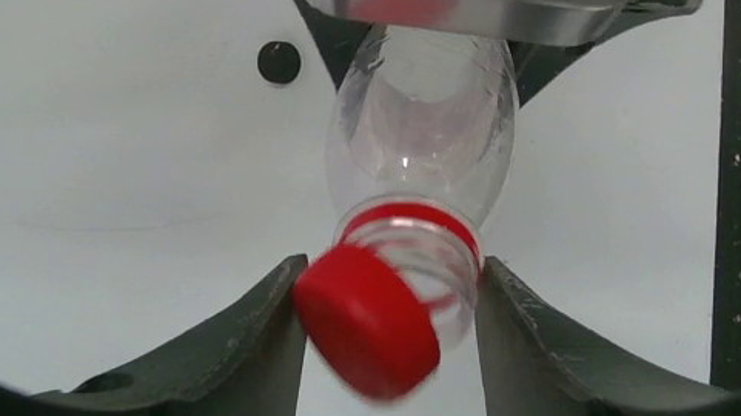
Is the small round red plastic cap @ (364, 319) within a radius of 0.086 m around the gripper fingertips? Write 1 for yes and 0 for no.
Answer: 1
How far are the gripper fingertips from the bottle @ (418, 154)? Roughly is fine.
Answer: 3 cm
